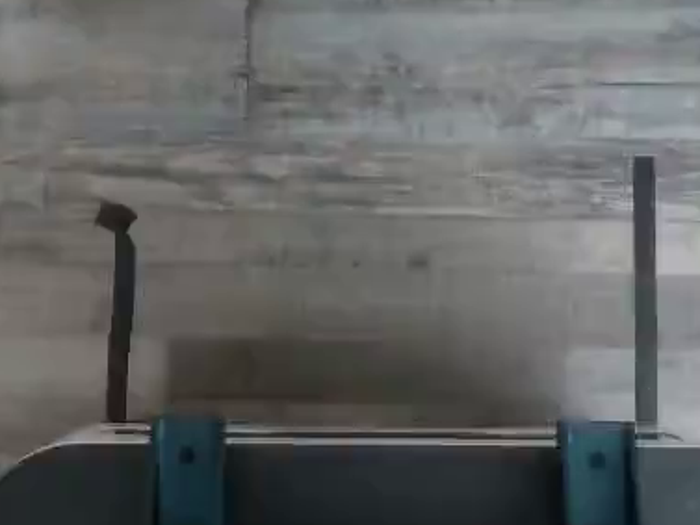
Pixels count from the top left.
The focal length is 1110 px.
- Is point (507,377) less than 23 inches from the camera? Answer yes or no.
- No
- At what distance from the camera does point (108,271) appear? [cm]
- 99.4 centimetres or so.
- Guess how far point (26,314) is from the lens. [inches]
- The camera is 39.1 inches from point (26,314).
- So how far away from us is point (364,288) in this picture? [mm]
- 994 millimetres from the camera.
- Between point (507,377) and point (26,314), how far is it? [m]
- 0.432 metres or so.
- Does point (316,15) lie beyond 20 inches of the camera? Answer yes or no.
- Yes
